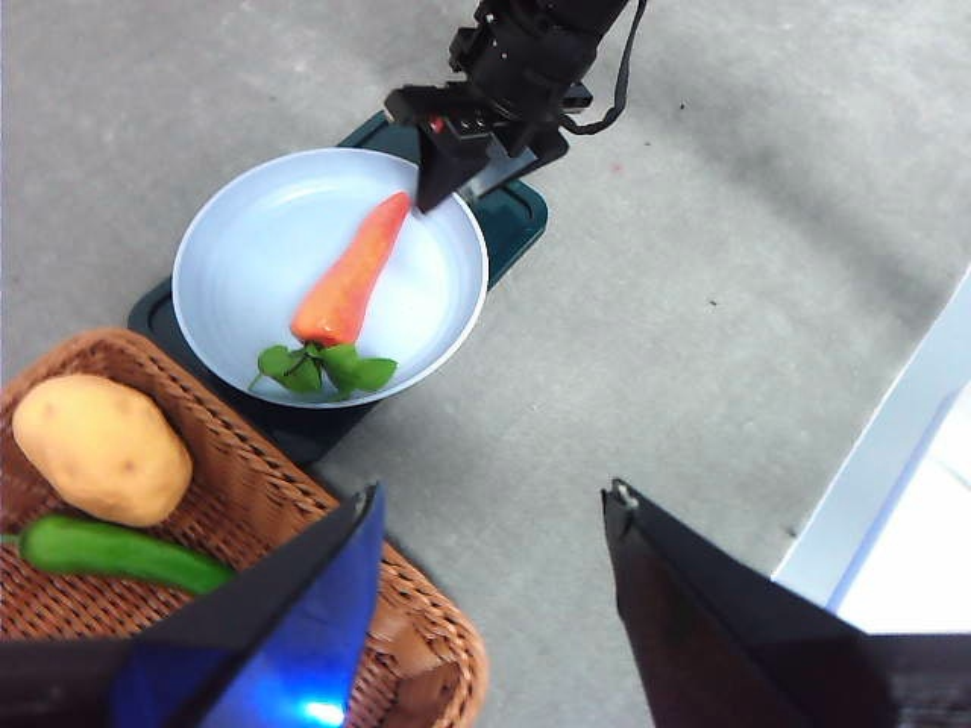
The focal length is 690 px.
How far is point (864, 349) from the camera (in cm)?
48.5
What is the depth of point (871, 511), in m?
0.432
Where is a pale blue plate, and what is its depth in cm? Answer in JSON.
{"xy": [243, 244], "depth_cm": 48.2}
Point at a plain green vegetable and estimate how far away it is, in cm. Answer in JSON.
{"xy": [120, 551], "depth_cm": 35.4}
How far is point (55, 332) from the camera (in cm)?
45.5
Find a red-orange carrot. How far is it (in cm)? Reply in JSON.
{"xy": [351, 275], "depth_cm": 44.0}
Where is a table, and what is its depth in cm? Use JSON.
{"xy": [730, 275], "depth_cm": 50.7}
